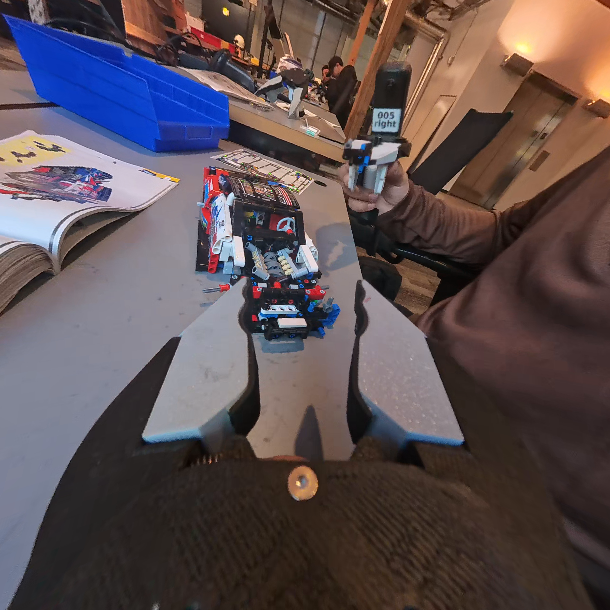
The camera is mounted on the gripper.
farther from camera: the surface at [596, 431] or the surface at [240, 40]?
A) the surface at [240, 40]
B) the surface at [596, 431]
A) the surface at [240, 40]
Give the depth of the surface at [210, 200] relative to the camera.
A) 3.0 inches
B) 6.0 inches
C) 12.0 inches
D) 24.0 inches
C) 12.0 inches
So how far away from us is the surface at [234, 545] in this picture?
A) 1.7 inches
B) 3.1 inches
A) 1.7 inches
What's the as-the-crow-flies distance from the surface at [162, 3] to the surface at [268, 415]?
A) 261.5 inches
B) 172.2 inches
B) 172.2 inches
